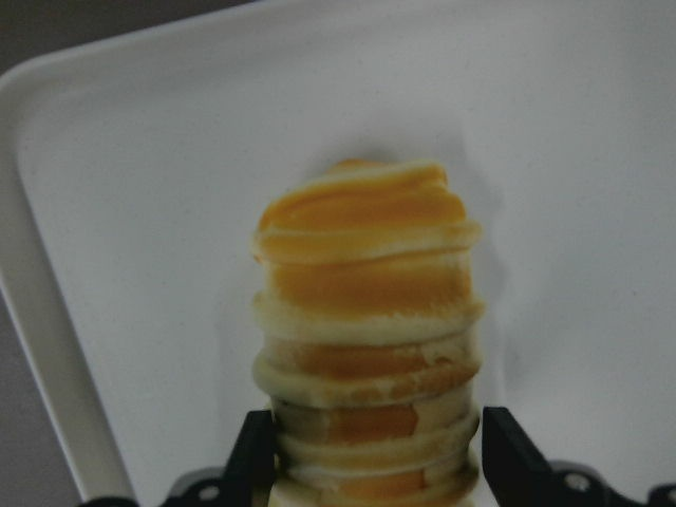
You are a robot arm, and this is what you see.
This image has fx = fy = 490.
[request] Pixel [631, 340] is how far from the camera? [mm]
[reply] about 171mm
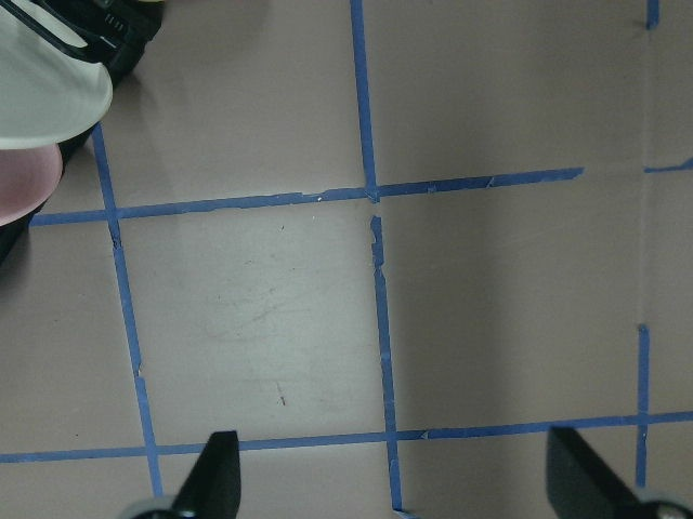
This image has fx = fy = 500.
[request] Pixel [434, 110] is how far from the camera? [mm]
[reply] about 435mm
